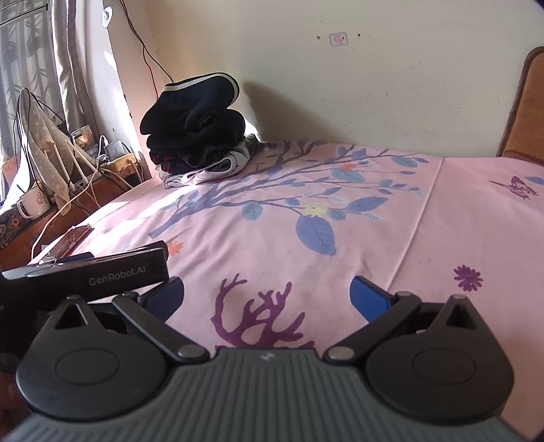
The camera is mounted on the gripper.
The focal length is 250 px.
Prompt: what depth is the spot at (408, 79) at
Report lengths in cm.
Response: The depth is 30.7 centimetres.

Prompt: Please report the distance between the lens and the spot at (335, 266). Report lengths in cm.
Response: I'd say 19.2 centimetres.

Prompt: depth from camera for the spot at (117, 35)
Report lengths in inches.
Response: 17.8 inches from the camera.

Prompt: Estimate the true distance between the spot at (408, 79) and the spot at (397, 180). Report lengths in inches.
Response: Looks like 7.2 inches.

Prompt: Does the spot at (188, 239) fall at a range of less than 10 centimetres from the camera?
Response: No.

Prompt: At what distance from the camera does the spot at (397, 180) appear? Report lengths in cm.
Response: Roughly 29.0 centimetres.

